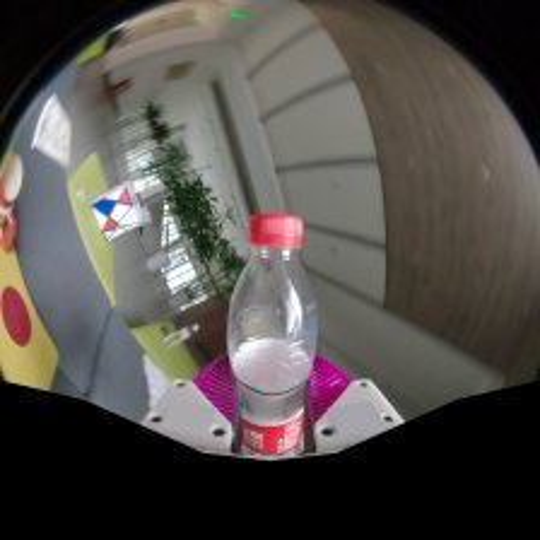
Out of point (x=169, y=148) and point (x=360, y=148), closest to the camera is point (x=360, y=148).
From where the picture was taken, point (x=403, y=372) is about three hundred eighteen centimetres away.
From the lens, point (x=415, y=261) is about two hundred twenty-five centimetres away.
From the camera's viewpoint, the closer of point (x=237, y=150) and point (x=377, y=348) is point (x=377, y=348).
The camera sees point (x=184, y=203) at a depth of three hundred forty-three centimetres.
Going straight from point (x=184, y=203) to point (x=377, y=348) covers four hundred sixty-nine centimetres.
